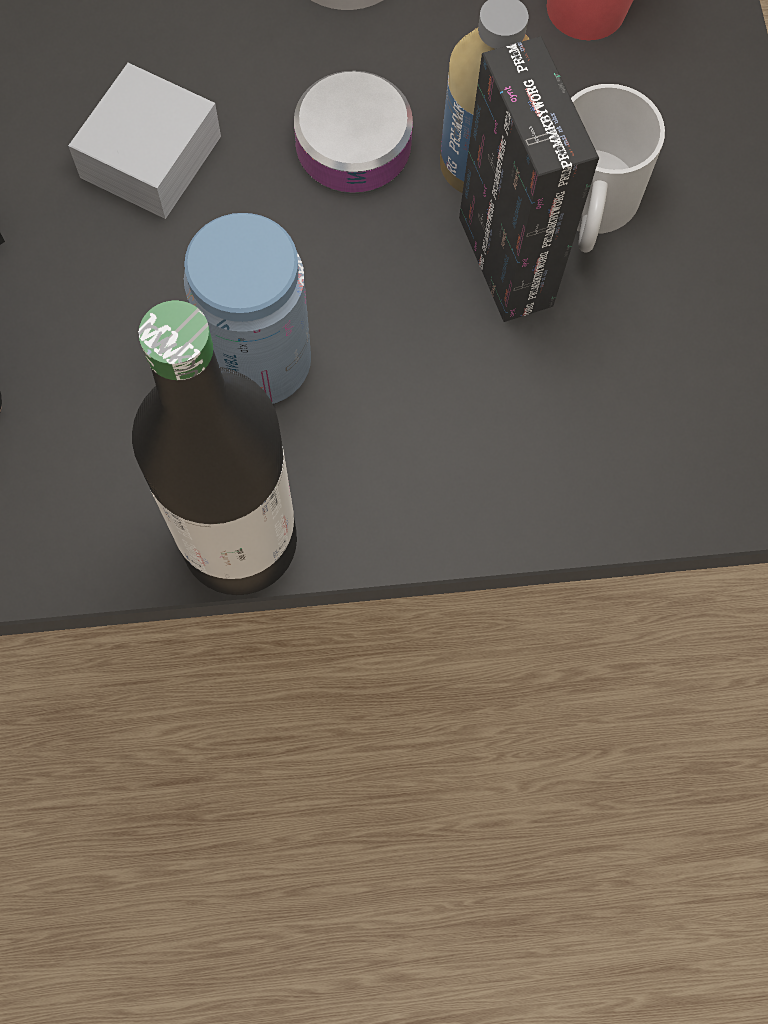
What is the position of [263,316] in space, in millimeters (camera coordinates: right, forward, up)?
(-71, 729, 115)

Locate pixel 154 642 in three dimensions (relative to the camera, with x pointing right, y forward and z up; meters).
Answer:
(-0.306, 1.653, -0.174)

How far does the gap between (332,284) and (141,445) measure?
0.973 feet

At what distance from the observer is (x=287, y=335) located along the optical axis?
2.503 ft

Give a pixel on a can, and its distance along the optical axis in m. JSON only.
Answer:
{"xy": [353, 131], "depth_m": 0.877}

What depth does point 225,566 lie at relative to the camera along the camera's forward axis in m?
0.74

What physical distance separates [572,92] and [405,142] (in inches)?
5.82

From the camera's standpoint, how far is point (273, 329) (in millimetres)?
743

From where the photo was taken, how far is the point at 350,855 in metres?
1.57

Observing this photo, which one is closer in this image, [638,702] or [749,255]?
[749,255]

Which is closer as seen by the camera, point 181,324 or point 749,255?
point 181,324

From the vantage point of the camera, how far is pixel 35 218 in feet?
2.92

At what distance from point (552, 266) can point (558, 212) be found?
0.07 m

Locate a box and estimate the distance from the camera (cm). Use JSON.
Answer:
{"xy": [524, 177], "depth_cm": 72.4}

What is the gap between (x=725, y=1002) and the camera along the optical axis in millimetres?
1523

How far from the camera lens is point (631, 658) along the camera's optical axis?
5.438 ft

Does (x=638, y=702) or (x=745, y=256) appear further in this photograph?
(x=638, y=702)

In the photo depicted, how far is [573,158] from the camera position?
70.4cm

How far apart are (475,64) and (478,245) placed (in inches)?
4.99
